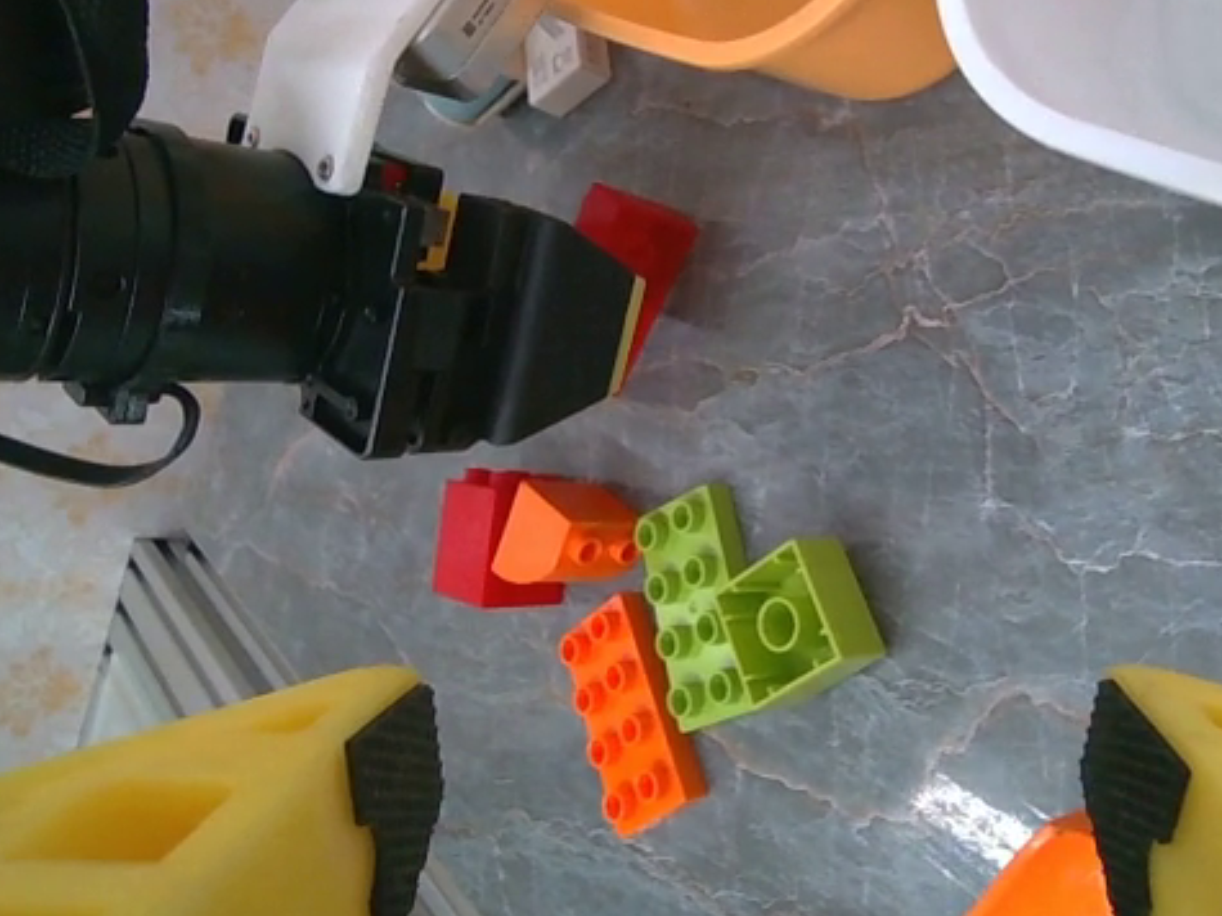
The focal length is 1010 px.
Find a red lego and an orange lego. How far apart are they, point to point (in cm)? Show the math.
Red lego: pixel (479, 500), depth: about 32.7 cm
Orange lego: pixel (647, 762), depth: about 28.9 cm
Difference in the image plane: about 9.1 cm
Depth difference = 32.7 - 28.9 = 3.8 cm
Straight-line distance = sqrt(difference in the image plane^2 + depth difference^2) = sqrt(9.1^2 + 3.8^2) = 9.9 cm
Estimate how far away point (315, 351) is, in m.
0.234
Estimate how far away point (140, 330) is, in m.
0.203
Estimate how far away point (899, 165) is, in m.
0.272
